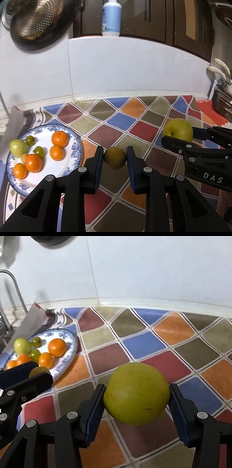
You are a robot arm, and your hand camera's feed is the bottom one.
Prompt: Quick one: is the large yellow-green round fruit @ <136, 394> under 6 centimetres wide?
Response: yes

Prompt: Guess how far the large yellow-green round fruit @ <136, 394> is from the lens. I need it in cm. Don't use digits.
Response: nine centimetres

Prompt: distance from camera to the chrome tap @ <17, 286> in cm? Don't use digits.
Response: thirty centimetres

